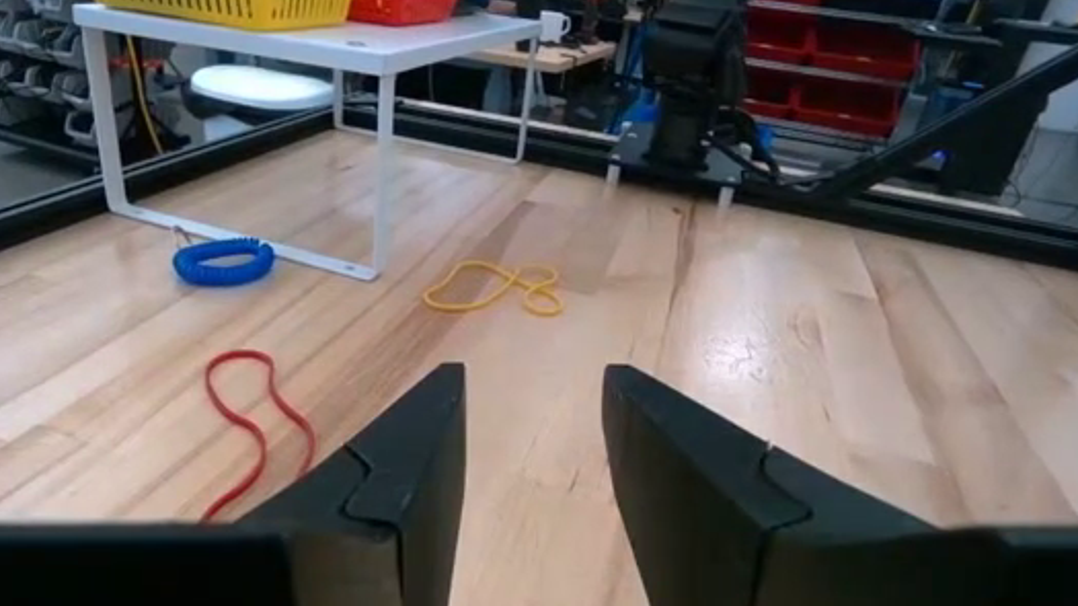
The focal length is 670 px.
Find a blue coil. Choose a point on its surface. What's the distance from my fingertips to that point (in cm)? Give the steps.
Where the fingertips would meet: pixel (539, 399), depth: about 11.0 cm
Blue coil: pixel (210, 276), depth: about 38.6 cm
Forward = object depth - fingertip depth = 38.6 - 11.0 = 27.6 cm
Right of the fingertips: about -16.5 cm
Down from the fingertips: about -2.3 cm
Distance = sqrt(forward^2 + right^2 + down^2) = sqrt(27.6^2 + (-16.5)^2 + (-2.3)^2) = 32.2 cm
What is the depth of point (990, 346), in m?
0.42
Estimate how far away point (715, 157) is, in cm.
66.9
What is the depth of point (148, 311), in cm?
35.9
